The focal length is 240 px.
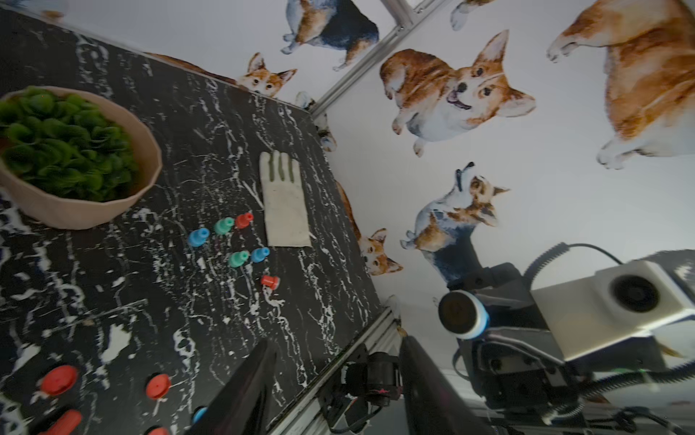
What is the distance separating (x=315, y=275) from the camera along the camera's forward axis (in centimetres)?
61.9

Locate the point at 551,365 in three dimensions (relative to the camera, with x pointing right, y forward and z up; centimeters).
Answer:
(15.7, 18.0, -10.6)

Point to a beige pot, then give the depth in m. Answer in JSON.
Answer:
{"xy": [74, 215], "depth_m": 0.271}

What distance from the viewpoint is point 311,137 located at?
834 mm

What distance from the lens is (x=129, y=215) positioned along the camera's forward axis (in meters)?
0.373

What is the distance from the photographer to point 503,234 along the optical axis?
2.039 feet

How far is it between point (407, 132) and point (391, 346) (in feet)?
2.041

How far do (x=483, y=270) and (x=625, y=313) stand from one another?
9.3cm

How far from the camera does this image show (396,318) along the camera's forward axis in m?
0.819

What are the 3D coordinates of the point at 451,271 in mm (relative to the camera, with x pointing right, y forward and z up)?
(324, 703, -160)

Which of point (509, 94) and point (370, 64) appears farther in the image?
point (370, 64)

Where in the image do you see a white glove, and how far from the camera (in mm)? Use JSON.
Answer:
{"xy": [283, 203], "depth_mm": 615}

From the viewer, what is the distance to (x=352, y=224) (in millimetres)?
892

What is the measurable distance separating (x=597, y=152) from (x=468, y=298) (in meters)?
0.609

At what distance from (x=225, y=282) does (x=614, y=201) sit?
2.602ft

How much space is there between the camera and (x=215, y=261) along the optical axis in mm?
448

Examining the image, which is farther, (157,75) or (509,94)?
(509,94)

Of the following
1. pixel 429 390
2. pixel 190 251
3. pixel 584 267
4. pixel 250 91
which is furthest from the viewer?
pixel 250 91

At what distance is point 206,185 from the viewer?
1.599ft
